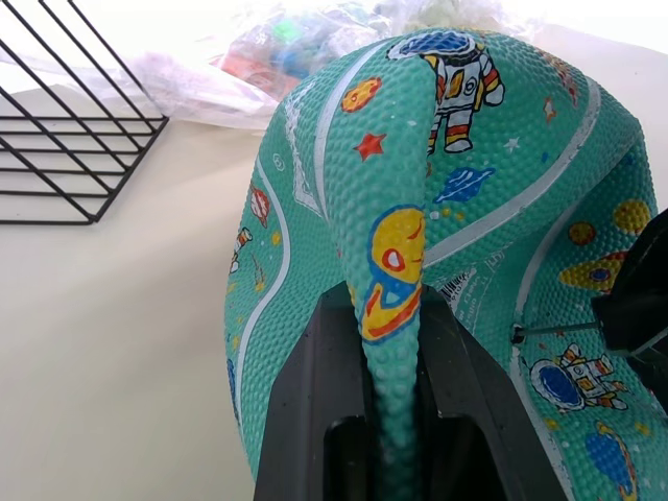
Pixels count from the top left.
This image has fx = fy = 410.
Between the surface at 191,163 and the ball seen at 439,208, which is at greater depth? Answer in a sentence.
As for the surface at 191,163 and the ball seen at 439,208, the farther away is the surface at 191,163.
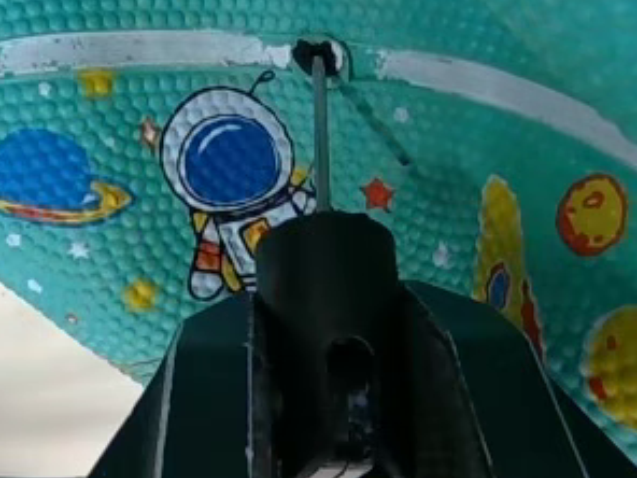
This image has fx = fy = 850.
Between the surface at 293,315 and the surface at 179,61, which is at greater depth? Answer in a sentence.
As for the surface at 293,315 and the surface at 179,61, the farther away is the surface at 179,61.
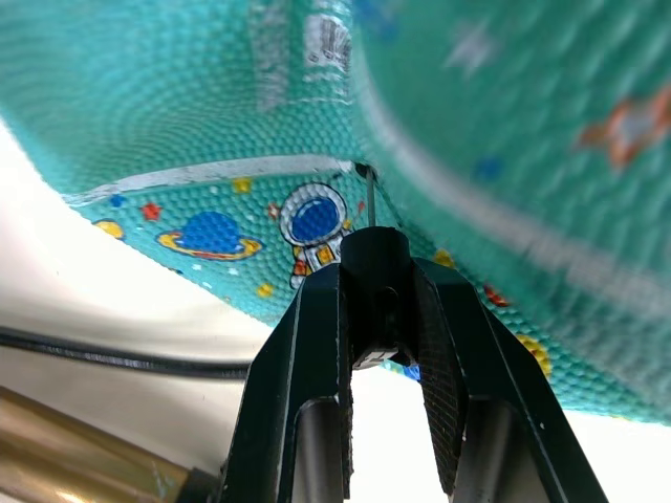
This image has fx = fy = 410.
Between the surface at 316,111 and the surface at 272,282, which is at greater depth? Answer in a sentence.
As for the surface at 316,111 and the surface at 272,282, the farther away is the surface at 272,282.
